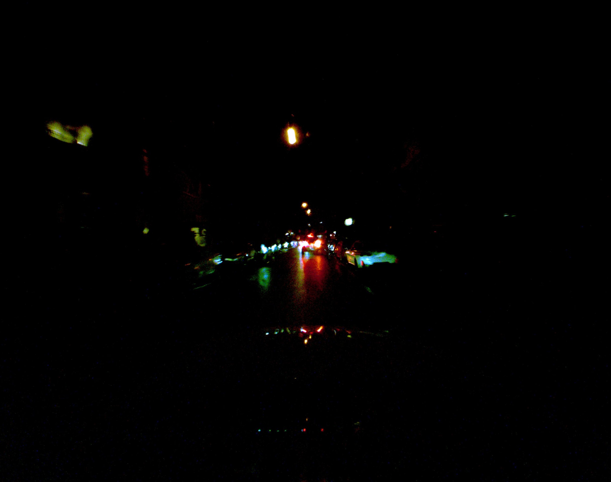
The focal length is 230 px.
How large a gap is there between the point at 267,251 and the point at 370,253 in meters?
7.91

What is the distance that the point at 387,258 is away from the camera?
10037mm

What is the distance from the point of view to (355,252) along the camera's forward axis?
1092cm

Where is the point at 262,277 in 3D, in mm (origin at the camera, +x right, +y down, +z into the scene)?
(-2075, 1632, 10016)

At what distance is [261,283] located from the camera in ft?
28.3

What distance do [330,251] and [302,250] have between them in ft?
11.7

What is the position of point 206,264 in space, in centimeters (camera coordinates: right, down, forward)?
(-431, 103, 951)

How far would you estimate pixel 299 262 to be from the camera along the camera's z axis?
15.5m

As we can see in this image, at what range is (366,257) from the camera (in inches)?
397

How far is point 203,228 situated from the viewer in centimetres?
1931

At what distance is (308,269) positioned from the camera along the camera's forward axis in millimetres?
11943

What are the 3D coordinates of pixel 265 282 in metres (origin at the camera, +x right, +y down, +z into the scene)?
(-1.74, 1.65, 8.96)

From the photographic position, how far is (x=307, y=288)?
24.5 ft

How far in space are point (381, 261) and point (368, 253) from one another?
2.26 ft

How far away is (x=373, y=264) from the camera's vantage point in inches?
396
